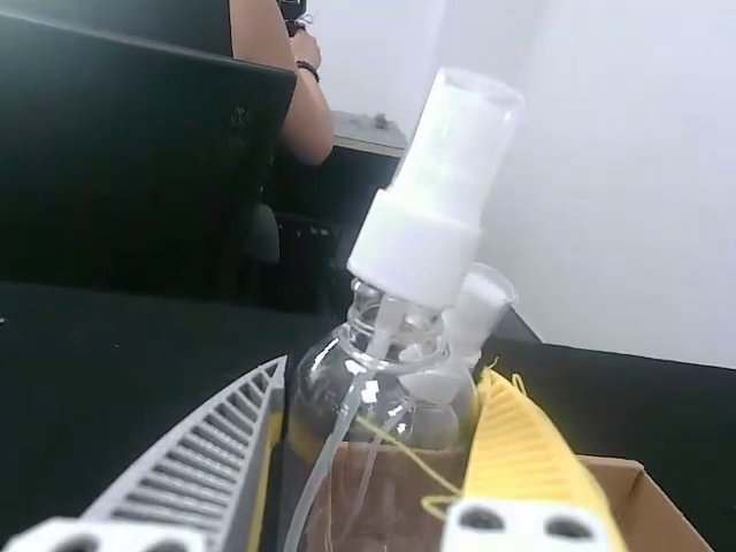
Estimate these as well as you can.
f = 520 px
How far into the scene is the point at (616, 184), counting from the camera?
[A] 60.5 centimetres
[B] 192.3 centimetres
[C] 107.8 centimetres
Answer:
C
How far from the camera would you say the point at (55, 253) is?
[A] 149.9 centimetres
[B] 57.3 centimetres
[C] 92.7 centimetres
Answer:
B
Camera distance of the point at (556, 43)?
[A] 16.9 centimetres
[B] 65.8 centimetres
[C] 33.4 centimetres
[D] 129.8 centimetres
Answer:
D
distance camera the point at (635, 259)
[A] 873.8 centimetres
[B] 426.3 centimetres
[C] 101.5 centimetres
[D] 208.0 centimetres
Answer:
C
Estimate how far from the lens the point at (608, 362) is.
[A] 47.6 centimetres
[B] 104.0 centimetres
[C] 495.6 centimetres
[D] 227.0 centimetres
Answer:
A
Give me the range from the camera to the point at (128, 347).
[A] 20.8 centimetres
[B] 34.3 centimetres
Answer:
B
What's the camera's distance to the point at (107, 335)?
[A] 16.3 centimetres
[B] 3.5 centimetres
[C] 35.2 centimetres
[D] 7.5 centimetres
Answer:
C
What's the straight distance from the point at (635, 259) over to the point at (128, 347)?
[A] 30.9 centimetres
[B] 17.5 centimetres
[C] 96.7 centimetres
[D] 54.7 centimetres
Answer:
C
